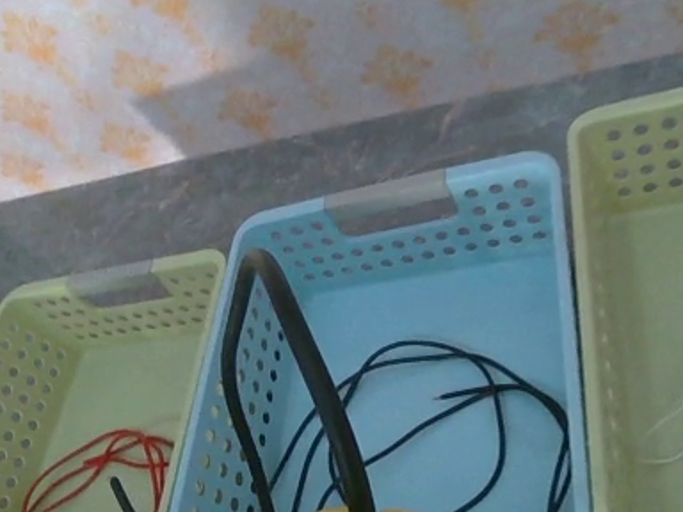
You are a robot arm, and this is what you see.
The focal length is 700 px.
sensor-to-point at 541,370 distance:
0.395 meters
the point at 456,111 distance from lens:
0.562 meters
z offset the point at 381,59 from the point at 456,260:
0.105 meters
viewer distance to the point at 68,48:
0.607 meters
